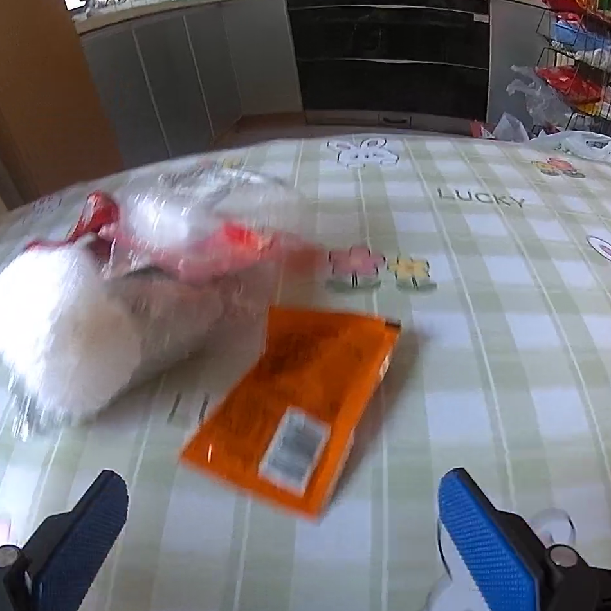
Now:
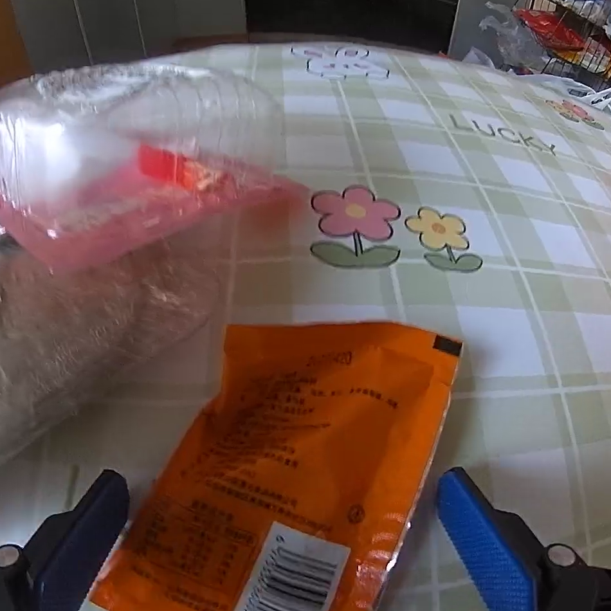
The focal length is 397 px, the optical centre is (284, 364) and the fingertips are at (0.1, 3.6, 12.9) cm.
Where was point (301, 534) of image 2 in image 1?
[303, 413]
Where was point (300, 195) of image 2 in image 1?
[321, 251]
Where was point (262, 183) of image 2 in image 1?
[297, 244]
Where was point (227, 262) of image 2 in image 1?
[276, 287]
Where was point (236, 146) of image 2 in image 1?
[280, 223]
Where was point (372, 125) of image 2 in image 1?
[376, 202]
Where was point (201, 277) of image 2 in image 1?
[260, 294]
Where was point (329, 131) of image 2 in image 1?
[346, 208]
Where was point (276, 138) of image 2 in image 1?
[307, 216]
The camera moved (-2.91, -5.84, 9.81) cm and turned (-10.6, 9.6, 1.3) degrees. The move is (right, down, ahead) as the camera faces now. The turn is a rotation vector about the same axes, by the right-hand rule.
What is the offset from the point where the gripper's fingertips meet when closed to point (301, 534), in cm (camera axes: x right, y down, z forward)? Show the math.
In image 1: (303, 413)
Lens distortion: small
Without the rotation = (303, 413) rotated by (10.6, -9.6, -1.3) degrees = (236, 339)
Shift in y = 339 - 534 = -195 px
Pixels from centre = 339 - 364 = -25 px
Depth = (focal length · move down - pixels from centre · move ahead) / shift = (397 · (-5.84) - (-25) · 9.81) / (-195) = (-2318.48 - (-245.25)) / (-195) = -2073.23 / (-195) = 10.6 cm
Right of the camera ≈ 0.5 cm
Down from the camera ≈ 4.9 cm
Offset = (right, down, depth) - fingertips = (0.5, 4.9, 10.6) - (0.1, 3.6, 12.9) = (0.4, 1.3, -2.3) cm
If I closed now, would that point be between the fingertips? yes
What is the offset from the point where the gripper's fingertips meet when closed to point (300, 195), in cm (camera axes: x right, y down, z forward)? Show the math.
In image 1: (321, 251)
Lens distortion: small
Without the rotation = (321, 251) rotated by (10.6, -9.6, -1.3) degrees = (251, 166)
Shift in x = 251 - 300 = -49 px
Pixels from centre = 251 - 284 = -33 px
Depth = (focal length · move right - pixels from centre · move ahead) / shift = (397 · (-2.91) - (-33) · 9.81) / (-49) = (-1155.27 - (-323.73)) / (-49) = -831.54 / (-49) = 17.0 cm
Right of the camera ≈ 0.7 cm
Down from the camera ≈ -7.8 cm
Offset = (right, down, depth) - fingertips = (0.7, -7.8, 17.0) - (0.1, 3.6, 12.9) = (0.6, -11.4, 4.1) cm
If I closed now, would that point be between the fingertips? no
